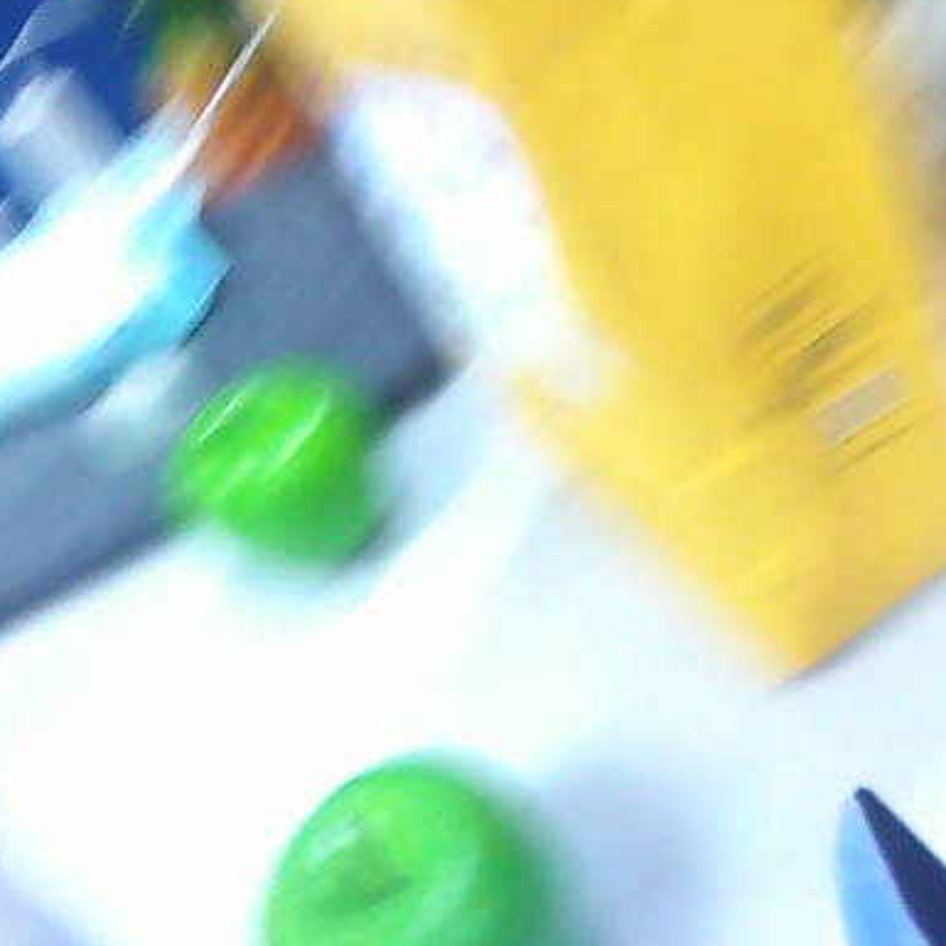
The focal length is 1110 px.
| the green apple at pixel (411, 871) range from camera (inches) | 11 |
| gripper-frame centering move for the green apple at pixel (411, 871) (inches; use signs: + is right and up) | [-1, -6] |
